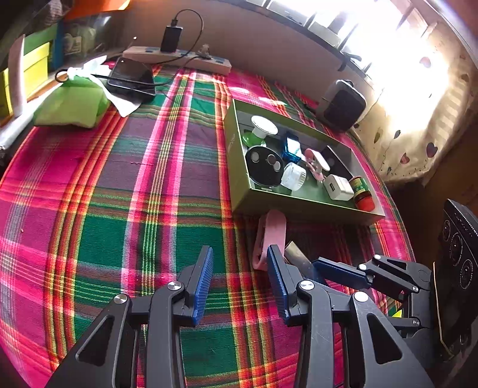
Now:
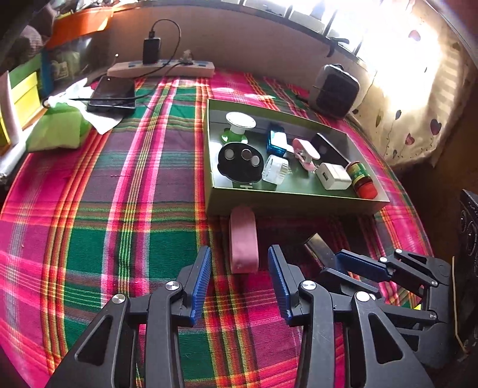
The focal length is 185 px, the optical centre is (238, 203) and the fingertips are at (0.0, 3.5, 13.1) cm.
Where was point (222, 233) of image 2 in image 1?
[246, 231]
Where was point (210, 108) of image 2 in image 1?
[236, 108]
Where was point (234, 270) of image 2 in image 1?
[258, 267]
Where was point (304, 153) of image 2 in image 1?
[315, 163]
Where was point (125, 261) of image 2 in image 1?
[150, 255]
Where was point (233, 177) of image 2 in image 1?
[257, 179]
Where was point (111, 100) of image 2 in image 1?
[131, 83]
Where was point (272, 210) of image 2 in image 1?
[288, 213]
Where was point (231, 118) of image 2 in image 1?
[256, 122]
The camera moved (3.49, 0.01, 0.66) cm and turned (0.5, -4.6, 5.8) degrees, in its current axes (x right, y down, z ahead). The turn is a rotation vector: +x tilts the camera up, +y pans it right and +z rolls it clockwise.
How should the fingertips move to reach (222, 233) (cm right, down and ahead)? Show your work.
Same point in image 1: (246, 231)
Lens distortion: small
Without the rotation = (246, 231) rotated by (-0.5, 4.6, -5.8) degrees = (264, 231)
Disparity in x = 264 - 222 = 42 px
Pixels from centre = 264 - 238 = 26 px
Depth = (focal length · move right - pixels from centre · move ahead) / disparity = (185 · 3.49 - 26 · 0.66) / 42 = (645.65 - 17.16) / 42 = 628.49 / 42 = 15.0 cm
Right of the camera = (x - centre x) · depth / focal length = (222 - 238) · 15.0 / 185 = -1.3 cm
Down from the camera = (y - centre y) · depth / focal length = (233 - 203) · 15.0 / 185 = 2.4 cm
Offset = (right, down, depth) - fingertips = (-1.3, 2.4, 15.0) - (0.0, 3.5, 13.1) = (-1.3, -1.1, 1.9) cm
Between the fingers? no
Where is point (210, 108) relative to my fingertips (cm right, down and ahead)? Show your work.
Same point in image 1: (236, 108)
Lens distortion: too large to triangulate
Depth by eye ≈ 21.3 cm
Right of the camera ≈ -3.6 cm
Down from the camera ≈ -12.2 cm
Offset = (right, down, depth) - fingertips = (-3.6, -12.2, 21.3) - (0.0, 3.5, 13.1) = (-3.6, -15.7, 8.2) cm
Between the fingers? no
